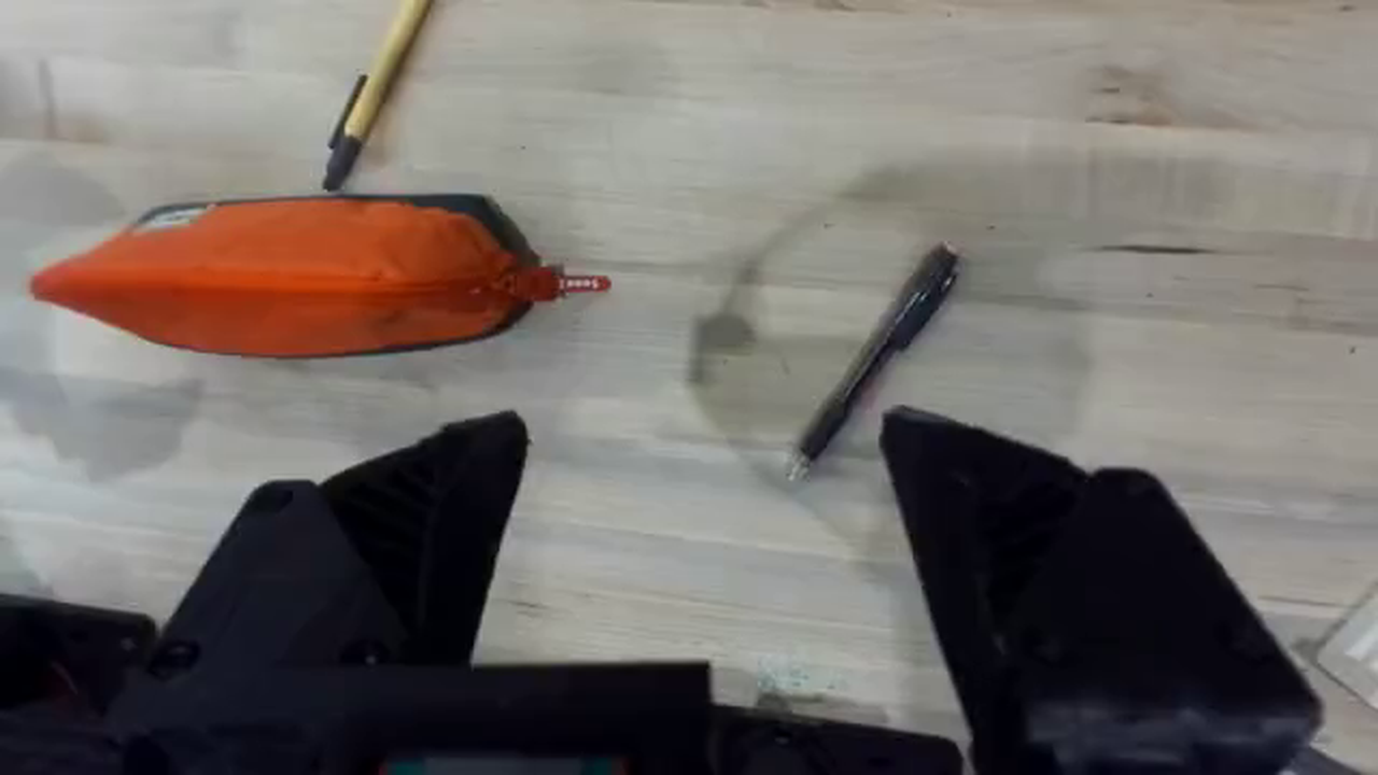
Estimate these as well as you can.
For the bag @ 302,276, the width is 8.1 cm.
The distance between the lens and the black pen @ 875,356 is 40.5 cm.
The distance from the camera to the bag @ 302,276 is 36.1 cm.
